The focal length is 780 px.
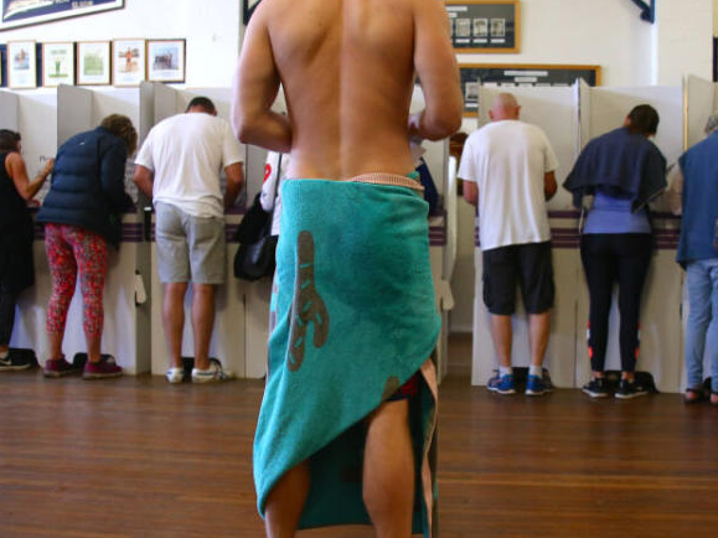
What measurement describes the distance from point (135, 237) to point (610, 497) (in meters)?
3.37

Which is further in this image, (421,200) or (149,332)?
(149,332)

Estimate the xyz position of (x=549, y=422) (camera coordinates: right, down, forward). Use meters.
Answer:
(0.94, 0.75, 3.79)

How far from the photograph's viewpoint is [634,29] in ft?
23.6

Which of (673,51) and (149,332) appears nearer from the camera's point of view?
(149,332)

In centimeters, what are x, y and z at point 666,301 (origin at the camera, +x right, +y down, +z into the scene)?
(185, 20, 458)

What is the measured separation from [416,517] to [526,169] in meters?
2.74

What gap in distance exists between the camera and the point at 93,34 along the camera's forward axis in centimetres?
806

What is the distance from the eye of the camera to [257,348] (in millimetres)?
4907

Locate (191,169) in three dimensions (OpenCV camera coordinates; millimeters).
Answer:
(-967, -582, 4600)

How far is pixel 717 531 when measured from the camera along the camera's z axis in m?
2.33

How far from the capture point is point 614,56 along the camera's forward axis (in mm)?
7228

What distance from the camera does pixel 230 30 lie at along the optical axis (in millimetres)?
7619

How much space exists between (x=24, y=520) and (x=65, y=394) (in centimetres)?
198

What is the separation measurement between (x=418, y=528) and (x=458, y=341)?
15.8ft

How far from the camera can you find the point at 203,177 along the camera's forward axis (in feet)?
15.1

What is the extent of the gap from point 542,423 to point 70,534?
7.27 ft

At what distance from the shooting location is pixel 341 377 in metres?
1.81

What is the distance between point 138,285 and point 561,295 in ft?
8.54

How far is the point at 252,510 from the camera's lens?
2.57 metres

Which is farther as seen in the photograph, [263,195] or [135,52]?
[135,52]

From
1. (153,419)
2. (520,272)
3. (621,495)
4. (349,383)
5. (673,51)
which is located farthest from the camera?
(673,51)

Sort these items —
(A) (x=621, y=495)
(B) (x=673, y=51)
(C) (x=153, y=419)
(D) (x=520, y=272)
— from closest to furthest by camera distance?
(A) (x=621, y=495) → (C) (x=153, y=419) → (D) (x=520, y=272) → (B) (x=673, y=51)
